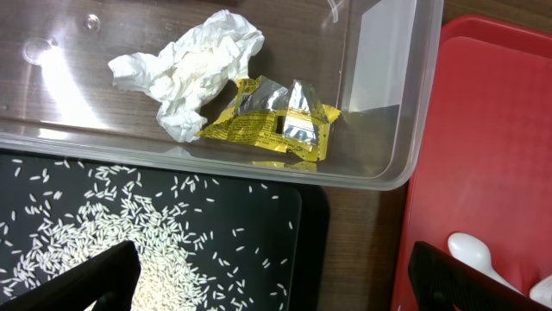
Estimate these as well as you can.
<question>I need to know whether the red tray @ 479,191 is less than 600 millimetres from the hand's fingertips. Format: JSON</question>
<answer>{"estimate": true}</answer>
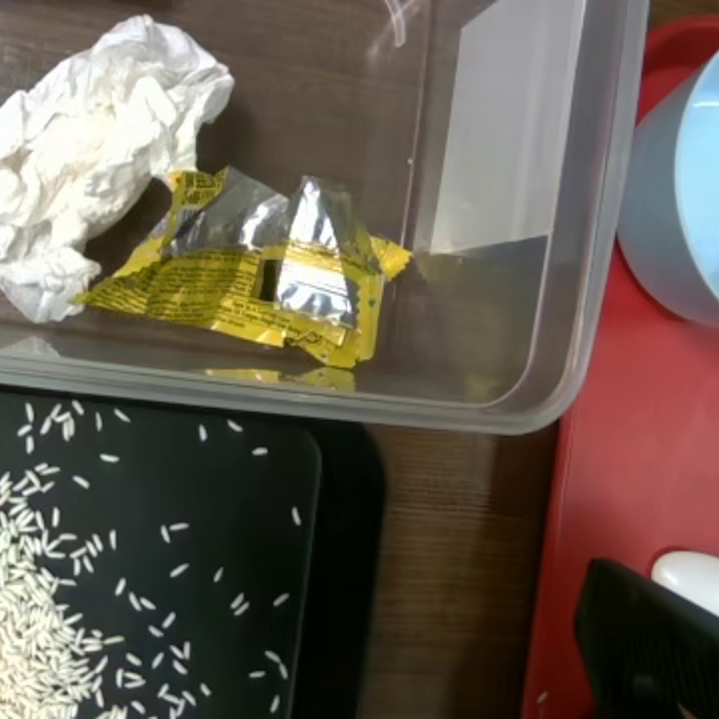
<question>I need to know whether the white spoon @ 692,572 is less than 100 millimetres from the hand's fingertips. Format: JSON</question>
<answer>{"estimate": false}</answer>
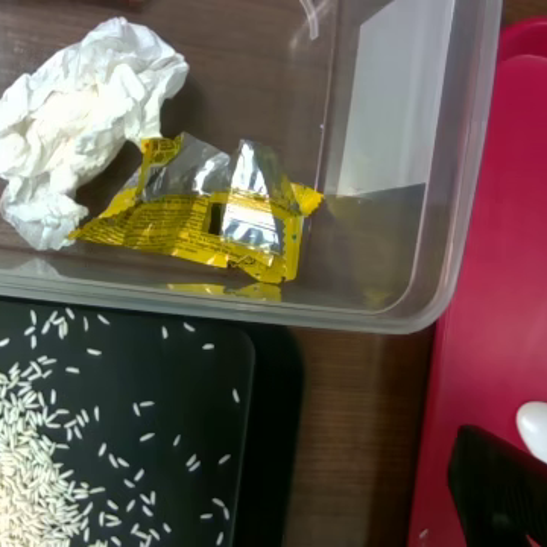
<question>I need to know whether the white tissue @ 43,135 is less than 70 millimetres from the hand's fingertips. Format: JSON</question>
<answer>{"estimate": false}</answer>
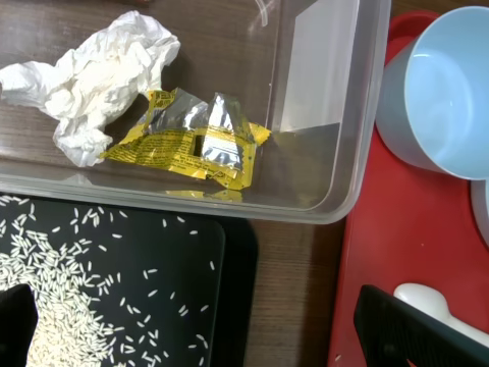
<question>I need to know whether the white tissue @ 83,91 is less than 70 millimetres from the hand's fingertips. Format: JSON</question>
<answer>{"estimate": false}</answer>
